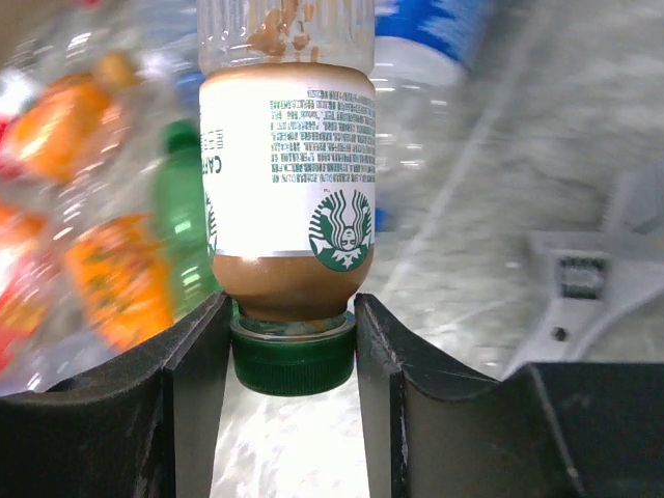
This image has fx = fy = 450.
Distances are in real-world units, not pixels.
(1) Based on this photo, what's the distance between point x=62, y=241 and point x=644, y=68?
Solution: 370 millimeters.
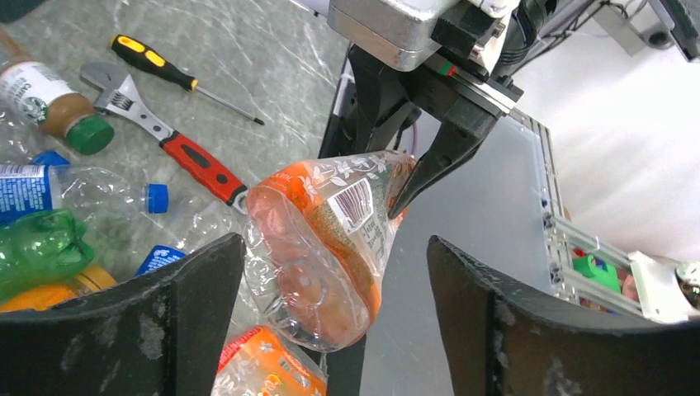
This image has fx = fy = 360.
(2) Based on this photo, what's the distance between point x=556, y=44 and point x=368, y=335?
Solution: 622 millimeters.
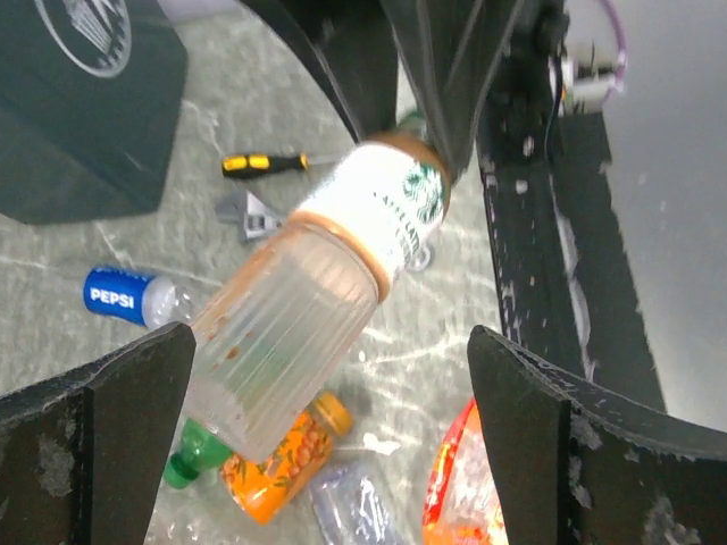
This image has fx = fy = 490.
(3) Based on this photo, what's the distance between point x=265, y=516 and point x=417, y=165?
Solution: 322 millimeters.
